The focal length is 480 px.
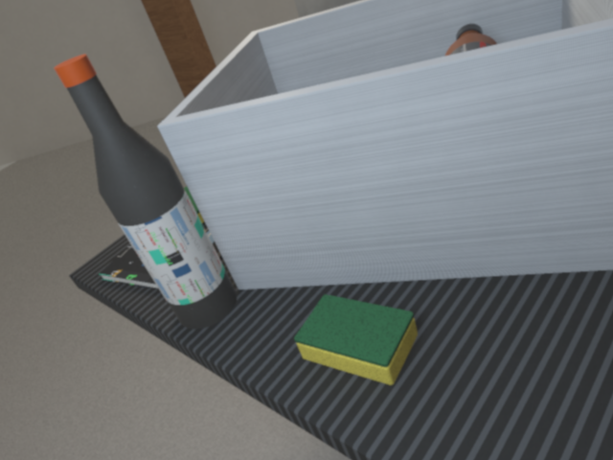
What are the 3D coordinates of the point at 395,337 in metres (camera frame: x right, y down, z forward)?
(0.076, 0.093, 0.418)

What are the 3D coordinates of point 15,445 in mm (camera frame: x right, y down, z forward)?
(-955, 706, 1517)

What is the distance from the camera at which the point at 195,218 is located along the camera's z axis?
50.7 centimetres

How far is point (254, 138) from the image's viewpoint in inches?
17.76

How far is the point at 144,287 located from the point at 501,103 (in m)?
0.492

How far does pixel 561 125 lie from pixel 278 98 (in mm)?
227

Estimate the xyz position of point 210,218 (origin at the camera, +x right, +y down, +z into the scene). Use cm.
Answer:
(-10.6, -1.3, 52.5)

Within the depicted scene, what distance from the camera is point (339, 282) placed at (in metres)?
0.540

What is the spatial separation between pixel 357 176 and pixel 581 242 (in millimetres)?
208

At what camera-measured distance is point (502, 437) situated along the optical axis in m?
0.354

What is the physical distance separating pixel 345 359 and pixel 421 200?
161 mm

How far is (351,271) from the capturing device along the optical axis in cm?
52.6

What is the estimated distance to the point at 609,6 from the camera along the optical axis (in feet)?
1.274

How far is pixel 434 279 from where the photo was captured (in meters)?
0.506

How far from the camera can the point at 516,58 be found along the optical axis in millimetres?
362

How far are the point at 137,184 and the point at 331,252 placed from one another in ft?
0.684

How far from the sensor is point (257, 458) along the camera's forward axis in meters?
1.242
